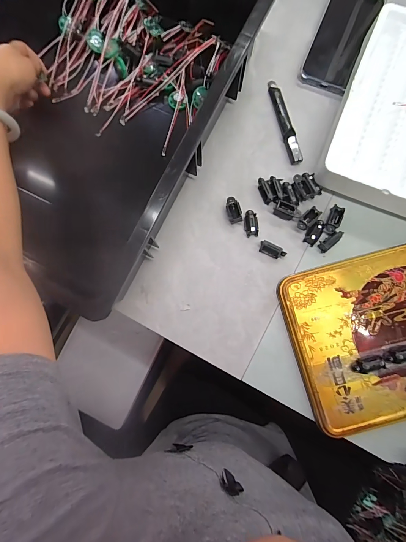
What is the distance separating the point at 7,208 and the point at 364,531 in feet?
3.100

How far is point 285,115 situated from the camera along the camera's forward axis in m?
0.408

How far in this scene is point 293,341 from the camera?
0.355 meters

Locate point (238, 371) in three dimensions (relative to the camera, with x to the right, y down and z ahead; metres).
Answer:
(0.044, 0.126, 0.359)

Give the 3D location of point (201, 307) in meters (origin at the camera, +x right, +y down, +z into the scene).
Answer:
(-0.002, 0.047, 0.375)

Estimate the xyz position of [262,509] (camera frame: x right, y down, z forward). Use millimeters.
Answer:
(51, 202, 243)

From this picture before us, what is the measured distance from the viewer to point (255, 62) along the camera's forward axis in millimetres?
431

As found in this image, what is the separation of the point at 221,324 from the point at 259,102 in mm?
322

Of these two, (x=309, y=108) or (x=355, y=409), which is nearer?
(x=355, y=409)

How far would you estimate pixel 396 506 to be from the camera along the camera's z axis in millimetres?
643

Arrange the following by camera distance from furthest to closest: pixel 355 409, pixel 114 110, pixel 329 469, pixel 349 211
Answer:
pixel 329 469, pixel 114 110, pixel 349 211, pixel 355 409

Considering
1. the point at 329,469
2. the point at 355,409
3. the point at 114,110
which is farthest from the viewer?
the point at 329,469

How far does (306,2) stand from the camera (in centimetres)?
43.9

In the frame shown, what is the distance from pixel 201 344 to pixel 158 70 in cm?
38.7

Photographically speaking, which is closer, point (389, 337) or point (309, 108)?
point (389, 337)

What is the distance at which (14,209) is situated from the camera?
276mm

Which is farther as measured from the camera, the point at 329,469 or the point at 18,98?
the point at 329,469

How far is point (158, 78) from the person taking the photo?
405 mm

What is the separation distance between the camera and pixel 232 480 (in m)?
0.261

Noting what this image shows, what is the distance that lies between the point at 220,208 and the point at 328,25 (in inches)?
12.60

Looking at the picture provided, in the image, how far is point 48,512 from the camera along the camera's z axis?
14.9 centimetres

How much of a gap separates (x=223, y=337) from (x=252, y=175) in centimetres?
22.6

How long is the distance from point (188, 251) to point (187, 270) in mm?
27
